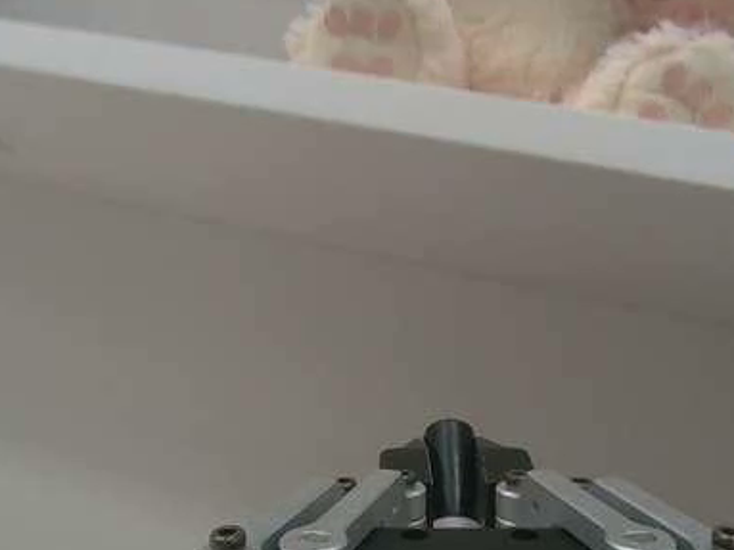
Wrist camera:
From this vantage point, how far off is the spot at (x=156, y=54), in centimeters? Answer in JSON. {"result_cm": 27.1}
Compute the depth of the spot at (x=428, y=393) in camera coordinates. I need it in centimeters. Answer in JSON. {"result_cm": 46.6}
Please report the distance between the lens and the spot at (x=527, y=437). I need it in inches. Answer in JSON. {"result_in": 17.6}
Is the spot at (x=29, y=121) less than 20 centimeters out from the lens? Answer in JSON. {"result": false}
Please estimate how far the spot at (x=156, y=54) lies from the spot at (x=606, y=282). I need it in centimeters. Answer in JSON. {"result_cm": 24.8}
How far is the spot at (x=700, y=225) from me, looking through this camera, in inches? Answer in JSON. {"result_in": 10.0}
